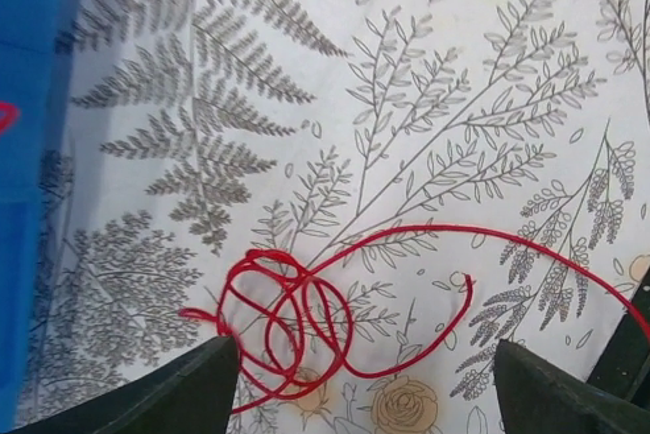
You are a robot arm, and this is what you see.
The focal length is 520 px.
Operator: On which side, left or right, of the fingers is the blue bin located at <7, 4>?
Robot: left
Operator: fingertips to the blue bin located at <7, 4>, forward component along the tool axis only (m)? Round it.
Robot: roughly 0.06 m
